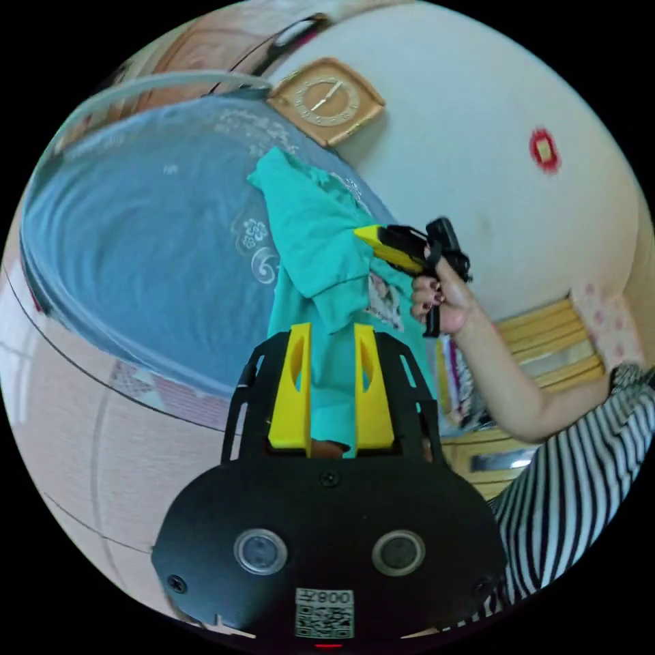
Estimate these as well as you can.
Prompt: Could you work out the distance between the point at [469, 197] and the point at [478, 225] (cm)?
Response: Somewhere around 23.0 centimetres.

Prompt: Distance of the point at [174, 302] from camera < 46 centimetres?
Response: yes

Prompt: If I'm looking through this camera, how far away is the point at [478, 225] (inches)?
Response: It's about 38.3 inches away.

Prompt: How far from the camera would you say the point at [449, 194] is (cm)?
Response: Looks like 86.6 centimetres.

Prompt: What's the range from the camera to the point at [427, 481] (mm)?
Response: Its depth is about 44 millimetres.

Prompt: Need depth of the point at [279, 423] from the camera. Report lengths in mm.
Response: Looks like 67 millimetres.

